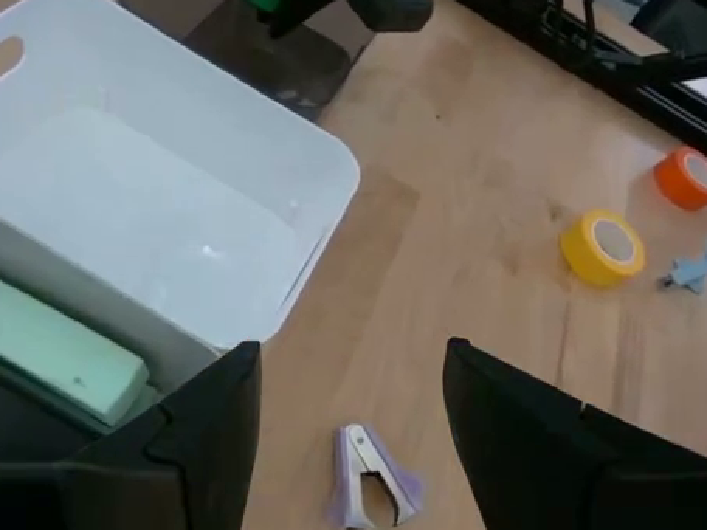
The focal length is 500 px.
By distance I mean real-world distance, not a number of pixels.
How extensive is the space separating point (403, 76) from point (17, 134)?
315 mm

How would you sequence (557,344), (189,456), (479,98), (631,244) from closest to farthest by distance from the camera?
(189,456) < (557,344) < (631,244) < (479,98)

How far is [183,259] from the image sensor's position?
290 millimetres

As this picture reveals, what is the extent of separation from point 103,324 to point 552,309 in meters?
0.316

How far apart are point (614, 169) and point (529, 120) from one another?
3.86 inches

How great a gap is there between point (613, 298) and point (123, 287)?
0.371m

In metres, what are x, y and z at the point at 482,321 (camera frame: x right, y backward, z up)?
(0.089, -0.361, -0.040)

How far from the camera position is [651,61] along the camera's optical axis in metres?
0.550

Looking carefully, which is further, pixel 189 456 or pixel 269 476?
pixel 269 476

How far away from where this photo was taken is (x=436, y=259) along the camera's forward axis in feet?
1.214

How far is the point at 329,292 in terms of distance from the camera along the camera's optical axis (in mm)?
322

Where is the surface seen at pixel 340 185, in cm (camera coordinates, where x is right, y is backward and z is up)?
(-0.8, -27.2, 4.3)

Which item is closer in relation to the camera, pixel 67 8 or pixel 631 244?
pixel 67 8

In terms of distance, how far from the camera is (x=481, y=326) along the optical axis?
35.8 centimetres

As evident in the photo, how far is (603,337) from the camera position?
40.0 cm

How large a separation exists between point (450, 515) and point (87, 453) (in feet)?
0.884

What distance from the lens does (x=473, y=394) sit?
0.303 feet

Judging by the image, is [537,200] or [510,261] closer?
[510,261]

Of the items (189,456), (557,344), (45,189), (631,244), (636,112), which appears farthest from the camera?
(636,112)

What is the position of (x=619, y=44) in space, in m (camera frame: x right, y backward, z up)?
(0.293, -0.589, 0.246)

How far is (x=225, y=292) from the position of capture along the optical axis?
29.2 centimetres

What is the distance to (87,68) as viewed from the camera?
0.283 m

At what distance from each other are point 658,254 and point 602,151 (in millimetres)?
116
